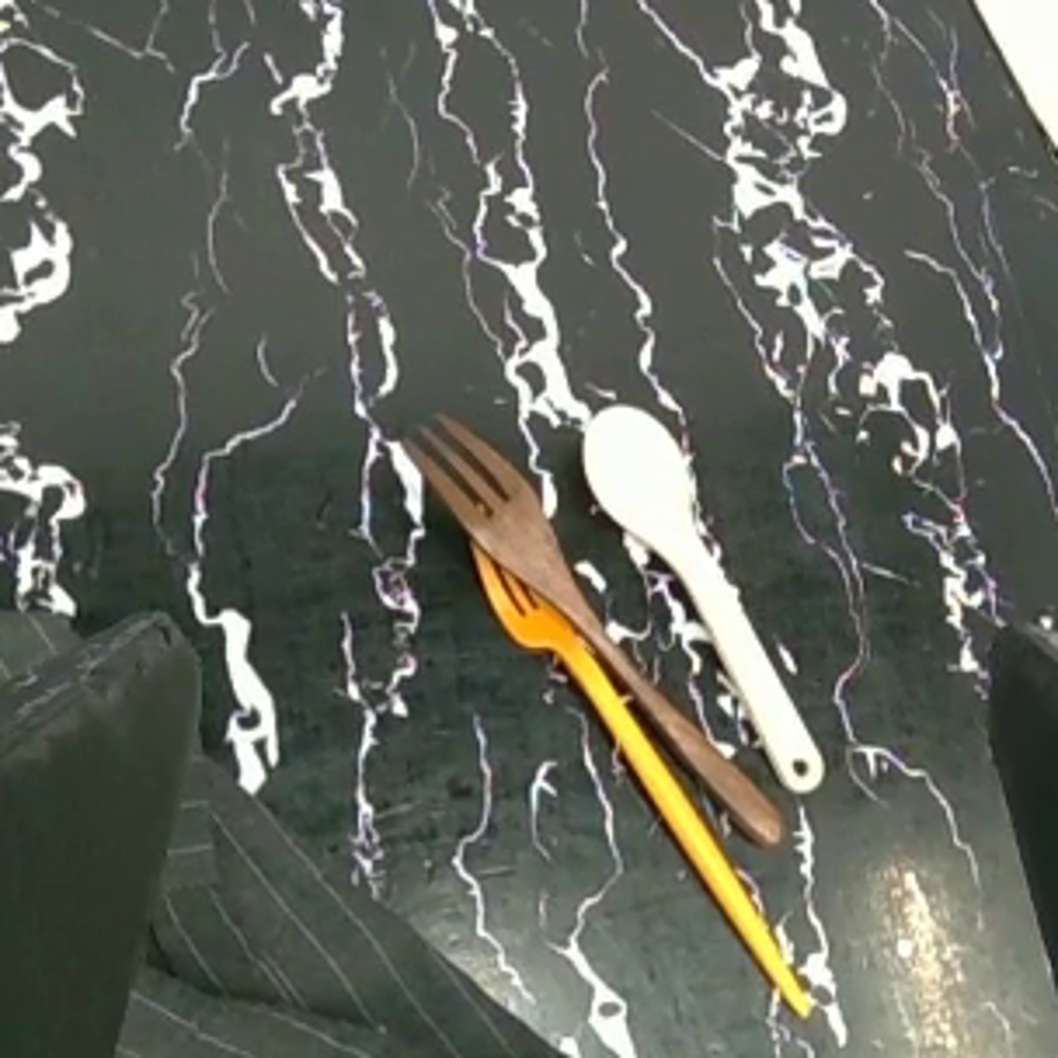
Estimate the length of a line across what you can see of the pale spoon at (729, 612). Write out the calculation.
Real size ~ 12.3 cm
Opposite edges: (600, 415), (812, 738)
Size in the image = sqrt((812 - 600)**2 + (738 - 415)**2) = 386 px
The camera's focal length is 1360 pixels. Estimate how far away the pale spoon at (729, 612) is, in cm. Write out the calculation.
Distance = focal length * real size / size in the image = 1360 * 12.3 / 386 = 43.3 cm
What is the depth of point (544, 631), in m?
0.41
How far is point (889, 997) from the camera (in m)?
0.41
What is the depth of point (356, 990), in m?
0.35
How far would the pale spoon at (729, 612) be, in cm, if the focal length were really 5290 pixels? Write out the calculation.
Distance = focal length * real size / size in the image = 5290 * 12.3 / 386 = 168.6 cm
